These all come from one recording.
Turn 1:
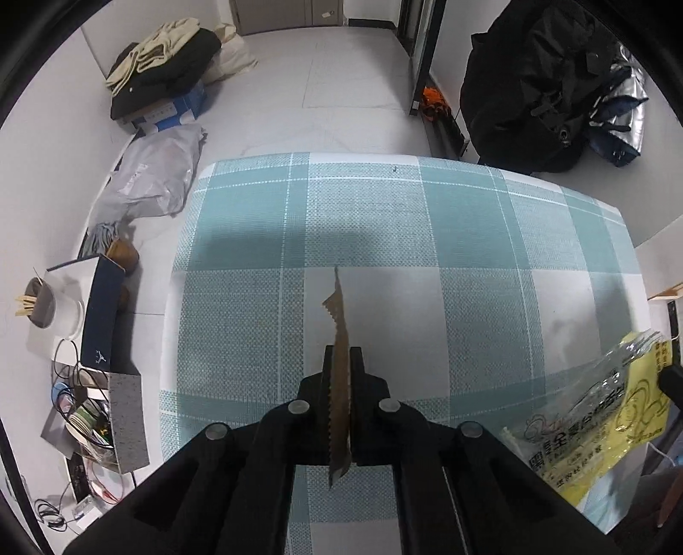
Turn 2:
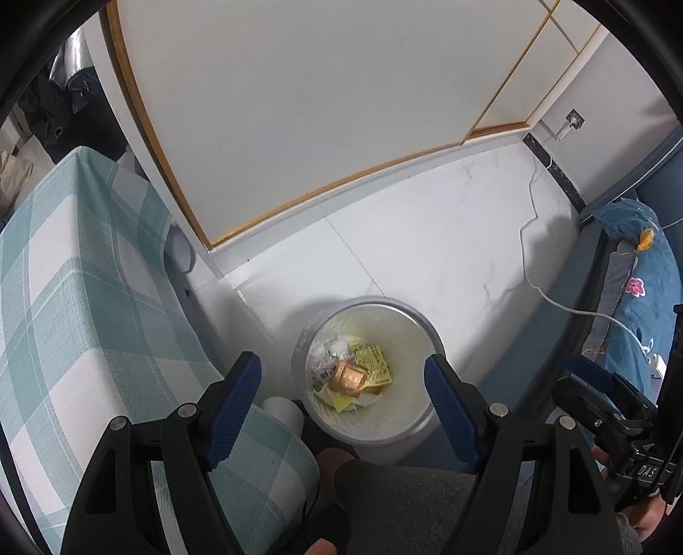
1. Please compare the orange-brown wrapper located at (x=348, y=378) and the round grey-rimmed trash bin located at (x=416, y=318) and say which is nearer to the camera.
the round grey-rimmed trash bin
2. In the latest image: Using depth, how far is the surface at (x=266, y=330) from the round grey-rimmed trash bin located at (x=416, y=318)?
13 inches
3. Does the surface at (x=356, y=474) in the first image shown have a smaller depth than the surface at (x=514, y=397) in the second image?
yes
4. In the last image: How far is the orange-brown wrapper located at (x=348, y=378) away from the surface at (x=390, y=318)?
7 inches
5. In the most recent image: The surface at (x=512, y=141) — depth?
36 inches
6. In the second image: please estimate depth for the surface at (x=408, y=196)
28 inches
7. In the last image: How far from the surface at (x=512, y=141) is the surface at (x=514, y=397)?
47 inches
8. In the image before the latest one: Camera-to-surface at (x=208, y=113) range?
32 inches
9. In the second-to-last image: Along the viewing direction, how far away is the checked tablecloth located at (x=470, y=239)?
6 inches
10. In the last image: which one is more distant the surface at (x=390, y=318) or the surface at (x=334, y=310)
the surface at (x=390, y=318)
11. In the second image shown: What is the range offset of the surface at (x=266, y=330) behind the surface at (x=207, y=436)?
19 inches
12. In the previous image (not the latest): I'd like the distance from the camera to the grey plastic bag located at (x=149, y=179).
21 inches
